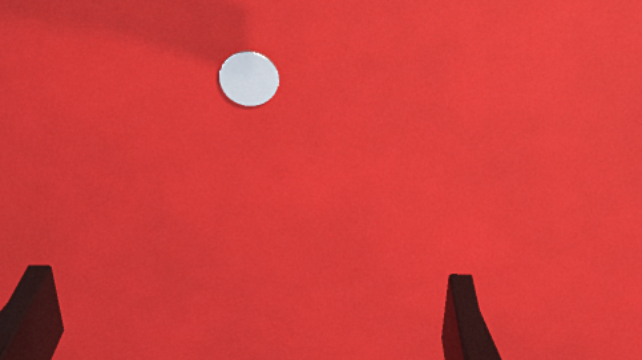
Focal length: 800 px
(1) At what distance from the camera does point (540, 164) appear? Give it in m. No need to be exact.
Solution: 0.26
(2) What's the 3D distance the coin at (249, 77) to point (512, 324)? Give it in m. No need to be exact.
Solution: 0.14
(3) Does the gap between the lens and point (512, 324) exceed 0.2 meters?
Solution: Yes.
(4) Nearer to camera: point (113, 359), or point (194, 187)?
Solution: point (194, 187)
